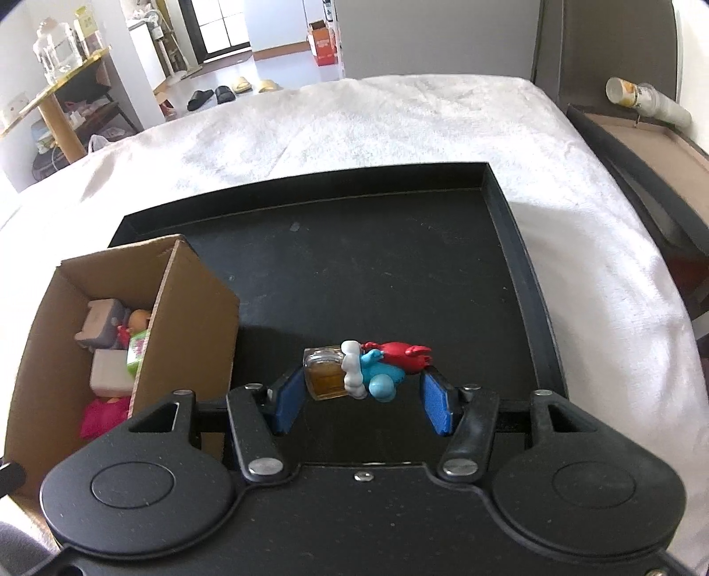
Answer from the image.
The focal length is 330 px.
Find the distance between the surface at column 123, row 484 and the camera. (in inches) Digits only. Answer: 1.6
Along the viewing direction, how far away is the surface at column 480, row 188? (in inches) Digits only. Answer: 12.0
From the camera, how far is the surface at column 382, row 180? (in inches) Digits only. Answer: 11.9
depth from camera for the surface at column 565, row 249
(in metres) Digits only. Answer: 0.264
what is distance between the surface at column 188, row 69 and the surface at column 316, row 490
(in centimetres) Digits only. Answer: 354.9
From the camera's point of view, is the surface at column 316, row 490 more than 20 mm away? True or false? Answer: true
